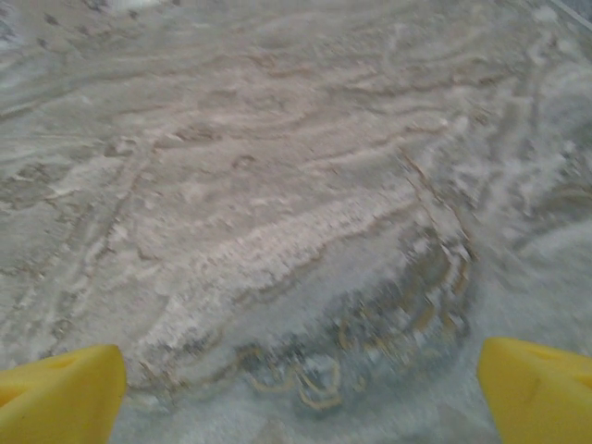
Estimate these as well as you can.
Operator: So how far away from us is point [423, 304] in this picture? Measure in metres.
Robot: 0.155 m
Operator: So how far away from us is point [27, 312] in this picture? Measure in metres.
Robot: 0.199 m
Operator: So how far away from us is point [563, 142] in this picture? Measure in metres.
Robot: 0.186 m
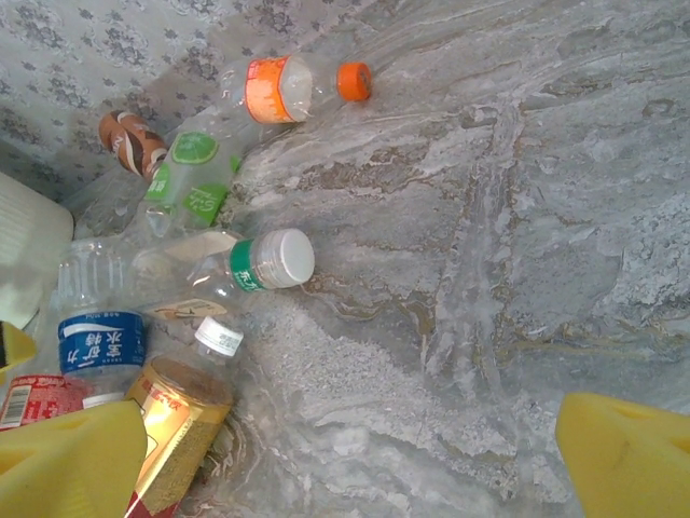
Operator: So how far away from us is point [315, 230] in this picture? Measure in metres.
Robot: 0.338 m
Operator: So how far away from us is point [217, 281] in this picture? Measure in metres.
Robot: 0.308 m
Operator: So how far away from us is point [138, 132] in this picture? Measure in metres.
Robot: 0.490 m
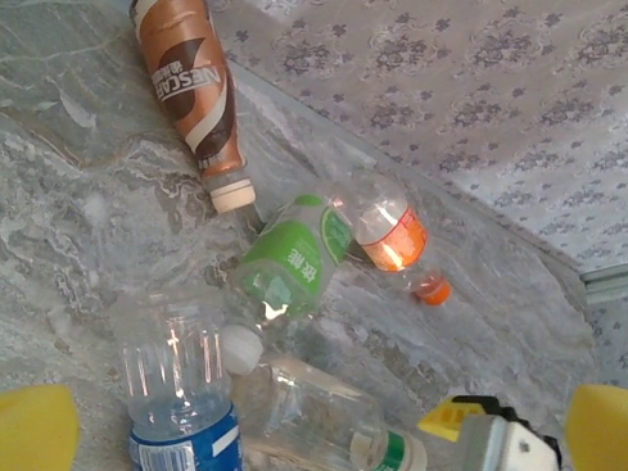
Operator: So how far away from us is point [230, 426] in this picture? Measure in metres.
Robot: 0.286 m
Operator: So how far away from us is point [10, 91] in this picture? Measure in metres.
Robot: 0.316 m
Operator: So how far away from us is point [272, 299] in this picture? Measure in metres.
Robot: 0.342 m
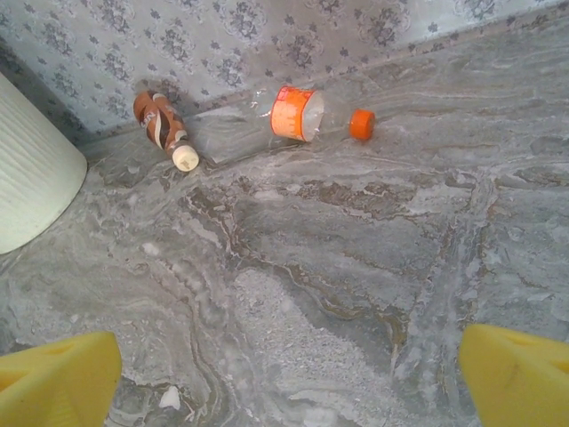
Operator: So how far away from us is point [340, 43] in this picture? Measure in metres.
Robot: 0.473 m
Operator: So how far away from us is point [428, 341] in this picture? Measure in metres.
Robot: 0.249 m
Operator: So how far away from us is point [414, 118] in this picture? Measure in metres.
Robot: 0.380 m
